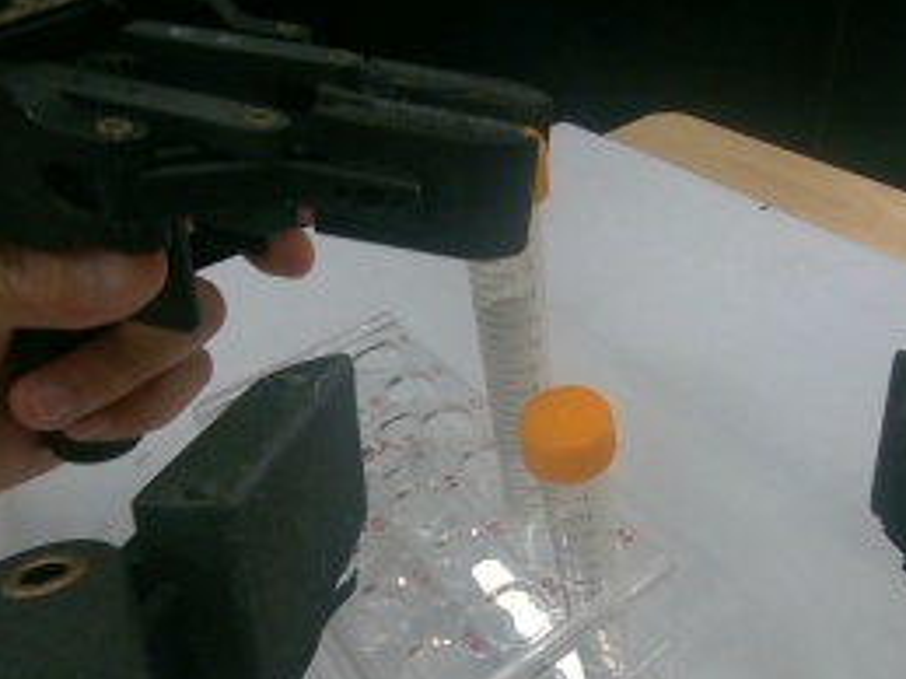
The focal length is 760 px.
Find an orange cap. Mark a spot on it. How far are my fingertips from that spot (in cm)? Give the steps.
Where the fingertips would meet: at (626, 453), depth ≈ 11.2 cm
Orange cap: at (568, 439), depth ≈ 15.9 cm
Ahead = object depth - fingertip depth = 15.9 - 11.2 = 4.7 cm
Right of the fingertips ≈ -0.8 cm
Down from the fingertips ≈ 0.0 cm
Distance = √(ahead² + right² + down²) = √(4.7² + (-0.8)² + 0.0²) = 4.8 cm
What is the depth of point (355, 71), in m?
0.159
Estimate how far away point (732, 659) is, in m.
0.249
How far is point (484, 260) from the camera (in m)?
0.143
